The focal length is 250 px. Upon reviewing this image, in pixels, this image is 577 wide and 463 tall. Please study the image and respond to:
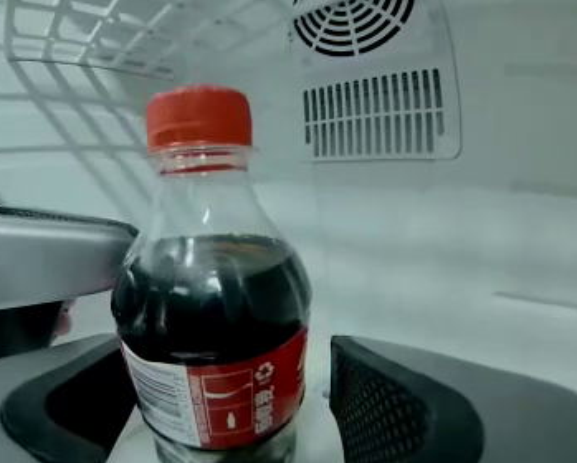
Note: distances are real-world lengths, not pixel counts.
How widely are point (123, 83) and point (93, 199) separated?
0.109 m

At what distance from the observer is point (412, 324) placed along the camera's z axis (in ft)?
0.559

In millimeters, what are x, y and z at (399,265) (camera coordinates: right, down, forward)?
(74, 23, 167)

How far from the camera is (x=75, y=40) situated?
0.384ft

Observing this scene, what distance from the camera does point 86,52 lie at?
0.131 m

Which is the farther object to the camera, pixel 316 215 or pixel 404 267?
pixel 316 215

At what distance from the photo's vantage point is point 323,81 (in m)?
0.158

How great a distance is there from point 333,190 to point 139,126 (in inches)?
6.95

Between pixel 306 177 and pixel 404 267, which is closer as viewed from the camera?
pixel 404 267

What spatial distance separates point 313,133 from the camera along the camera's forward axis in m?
0.173

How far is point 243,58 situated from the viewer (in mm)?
182

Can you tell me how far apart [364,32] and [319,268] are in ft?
0.552

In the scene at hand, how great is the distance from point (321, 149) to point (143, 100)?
0.168 metres

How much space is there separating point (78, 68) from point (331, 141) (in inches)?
8.34

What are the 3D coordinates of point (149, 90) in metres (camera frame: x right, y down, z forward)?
(-0.126, -0.135, 0.188)

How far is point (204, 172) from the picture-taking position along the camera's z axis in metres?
0.057

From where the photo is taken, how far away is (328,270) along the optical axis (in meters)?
0.196

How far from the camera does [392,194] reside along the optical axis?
0.158 m

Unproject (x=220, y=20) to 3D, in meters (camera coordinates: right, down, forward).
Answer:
(-0.053, -0.194, 0.178)

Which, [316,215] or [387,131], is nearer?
[387,131]

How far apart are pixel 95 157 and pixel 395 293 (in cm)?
25.2
